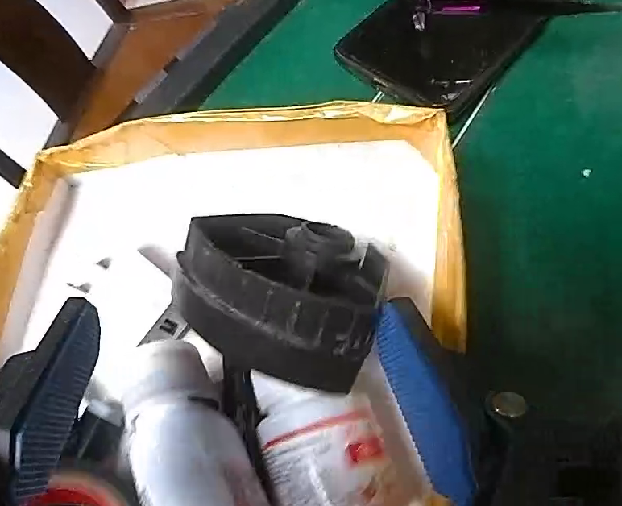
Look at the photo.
Tell me the depth offset from the spot at pixel (419, 358) to the spot at pixel (214, 31).
16.4 centimetres
please estimate depth for the spot at pixel (40, 77)
62.4 centimetres
If you measured straight from the spot at pixel (419, 358) to the spot at pixel (214, 31) with a ruler, what would you get?
23.5 centimetres
Give the depth of the spot at pixel (170, 45) relative to the camera.
70.9 centimetres
